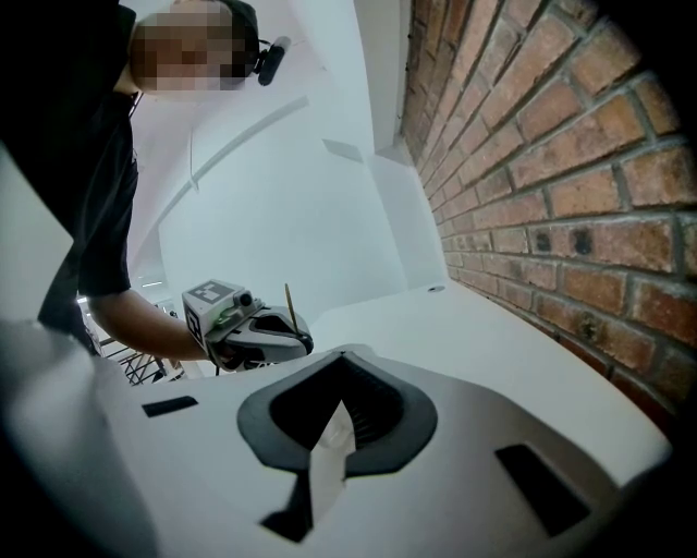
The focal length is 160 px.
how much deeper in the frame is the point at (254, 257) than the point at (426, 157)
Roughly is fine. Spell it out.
fifty-four centimetres
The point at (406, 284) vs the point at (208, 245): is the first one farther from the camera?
no
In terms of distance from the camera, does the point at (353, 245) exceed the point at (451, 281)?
yes
